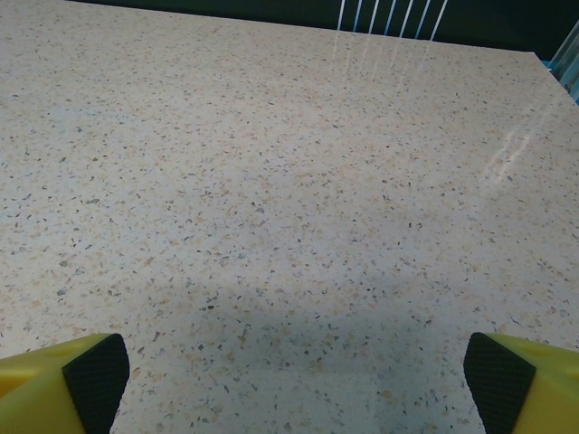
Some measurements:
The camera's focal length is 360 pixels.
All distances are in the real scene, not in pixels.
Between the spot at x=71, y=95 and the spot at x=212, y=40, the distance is 6 inches.
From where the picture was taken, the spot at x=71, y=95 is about 11 inches away.
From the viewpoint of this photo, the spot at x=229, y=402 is 6 inches away.
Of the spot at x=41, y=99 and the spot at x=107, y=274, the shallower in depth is the spot at x=107, y=274.
